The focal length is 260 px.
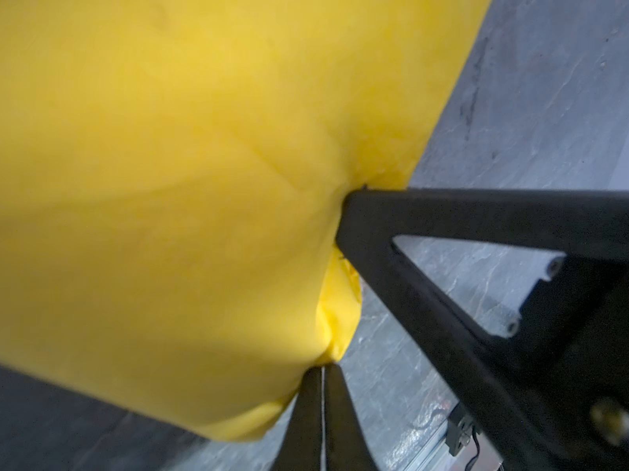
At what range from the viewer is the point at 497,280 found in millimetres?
196

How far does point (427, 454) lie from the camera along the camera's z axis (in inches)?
9.31

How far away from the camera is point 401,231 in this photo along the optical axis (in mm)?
61

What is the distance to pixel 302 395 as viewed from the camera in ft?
0.254

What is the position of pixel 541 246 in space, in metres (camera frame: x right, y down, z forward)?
(0.039, 0.002, 0.045)

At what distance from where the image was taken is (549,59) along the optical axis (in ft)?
0.437

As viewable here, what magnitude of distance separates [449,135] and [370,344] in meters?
0.091

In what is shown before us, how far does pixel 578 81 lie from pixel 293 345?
0.230 meters

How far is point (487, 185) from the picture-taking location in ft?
0.453

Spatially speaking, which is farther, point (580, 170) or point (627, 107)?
point (627, 107)

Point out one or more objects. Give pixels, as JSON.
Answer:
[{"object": "paper napkin", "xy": [140, 183]}]

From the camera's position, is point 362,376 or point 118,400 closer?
point 118,400

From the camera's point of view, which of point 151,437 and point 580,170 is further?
point 580,170

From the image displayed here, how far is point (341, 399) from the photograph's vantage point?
2.97 inches

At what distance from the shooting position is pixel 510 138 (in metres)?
0.136

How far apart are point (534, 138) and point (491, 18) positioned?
3.46 inches

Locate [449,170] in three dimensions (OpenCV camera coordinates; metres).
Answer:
(0.058, -0.026, 0.113)

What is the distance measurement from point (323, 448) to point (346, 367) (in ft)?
0.161
